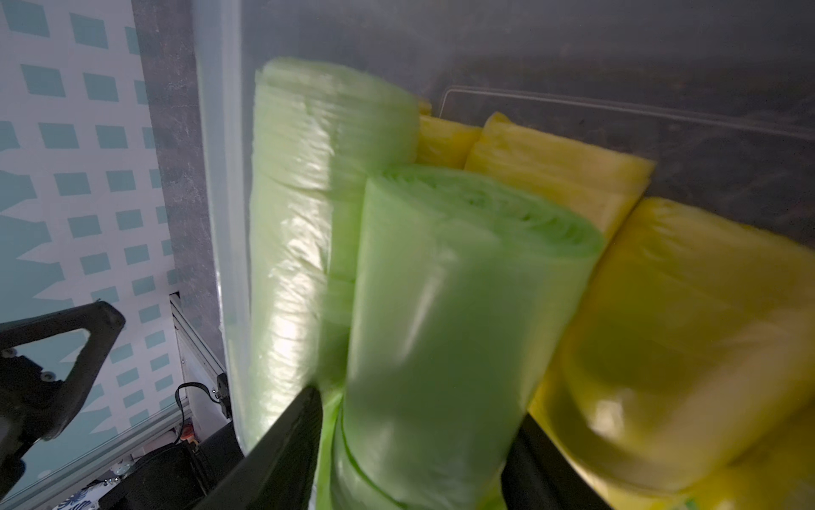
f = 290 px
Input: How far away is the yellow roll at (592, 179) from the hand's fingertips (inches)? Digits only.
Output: 3.4
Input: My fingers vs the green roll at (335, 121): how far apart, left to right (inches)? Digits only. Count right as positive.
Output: -0.6
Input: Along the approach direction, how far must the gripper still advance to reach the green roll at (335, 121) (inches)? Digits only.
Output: 0.4
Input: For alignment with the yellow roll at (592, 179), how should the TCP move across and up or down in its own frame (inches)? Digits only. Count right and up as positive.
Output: 2.0, 2.7
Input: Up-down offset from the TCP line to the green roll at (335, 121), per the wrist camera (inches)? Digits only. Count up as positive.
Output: 3.2
